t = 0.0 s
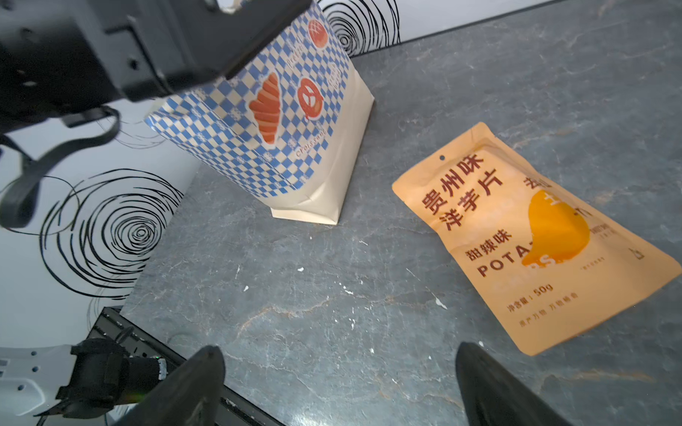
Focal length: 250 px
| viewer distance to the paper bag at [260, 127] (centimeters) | 29.4 |
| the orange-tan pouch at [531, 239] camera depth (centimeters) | 26.7 |
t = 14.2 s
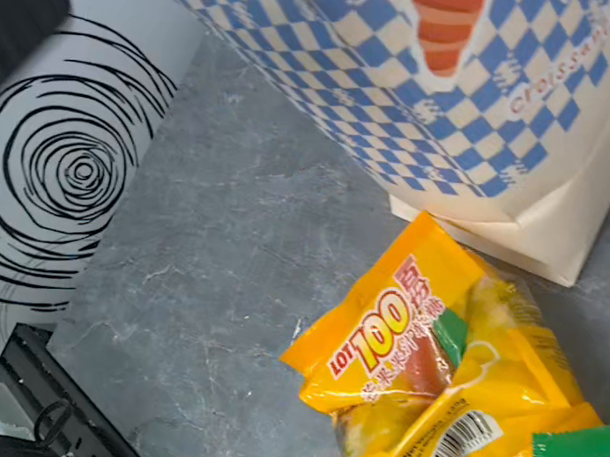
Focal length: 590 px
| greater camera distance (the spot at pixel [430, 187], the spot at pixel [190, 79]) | spot at pixel [190, 79] |
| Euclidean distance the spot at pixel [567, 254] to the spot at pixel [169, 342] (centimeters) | 37.5 |
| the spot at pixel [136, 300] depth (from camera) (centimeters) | 62.1 |
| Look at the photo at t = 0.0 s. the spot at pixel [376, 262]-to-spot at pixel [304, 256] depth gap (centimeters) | 6.0 |
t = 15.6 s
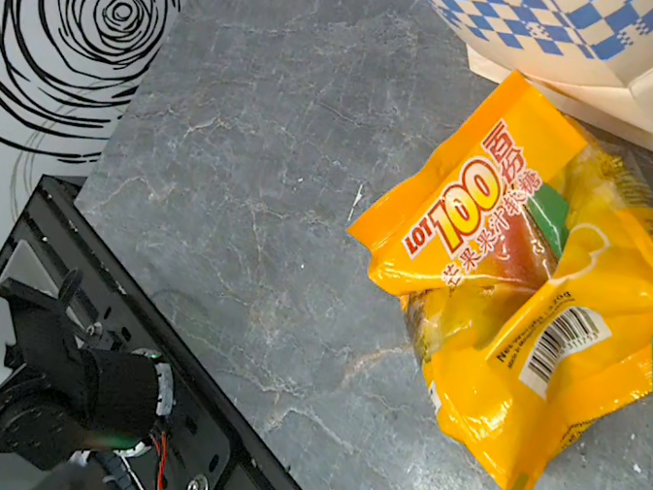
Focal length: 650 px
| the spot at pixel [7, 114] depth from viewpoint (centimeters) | 69.3 |
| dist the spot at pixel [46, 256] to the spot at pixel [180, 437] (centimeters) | 28.1 |
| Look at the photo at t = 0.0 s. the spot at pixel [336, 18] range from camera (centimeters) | 62.0 |
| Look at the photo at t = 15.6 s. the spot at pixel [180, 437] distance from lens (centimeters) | 50.5 |
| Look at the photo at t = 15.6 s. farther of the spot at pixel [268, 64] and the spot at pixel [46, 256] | spot at pixel [46, 256] |
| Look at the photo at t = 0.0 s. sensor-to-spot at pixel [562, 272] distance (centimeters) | 23.5 |
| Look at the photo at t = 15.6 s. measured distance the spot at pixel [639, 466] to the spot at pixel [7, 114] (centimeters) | 64.1 |
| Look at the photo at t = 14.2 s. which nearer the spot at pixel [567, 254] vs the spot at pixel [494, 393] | spot at pixel [494, 393] |
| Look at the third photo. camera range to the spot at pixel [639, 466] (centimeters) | 31.9 |
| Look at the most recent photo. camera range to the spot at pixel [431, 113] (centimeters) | 43.7 |
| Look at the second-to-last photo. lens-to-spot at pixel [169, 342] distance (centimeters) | 56.6 |
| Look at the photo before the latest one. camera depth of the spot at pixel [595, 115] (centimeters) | 27.7 |
